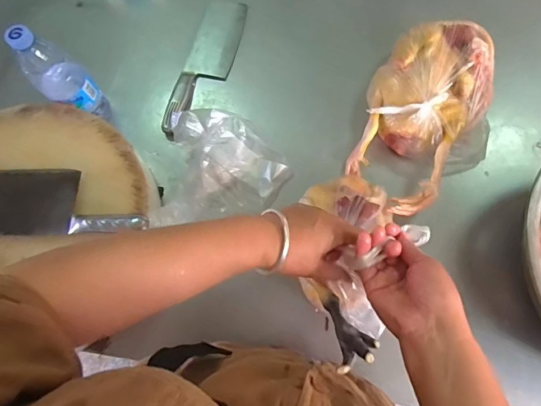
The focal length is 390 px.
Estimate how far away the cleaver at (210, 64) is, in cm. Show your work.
Edge pixels: (229, 1), (171, 141)
Real span ≈ 27.6 cm
Span in the image = √((229 − 171)² + (141 − 1)²) = 152 px
Distance = focal length × real span / span in the image = 390 × 27.6 / 152 = 70.8 cm
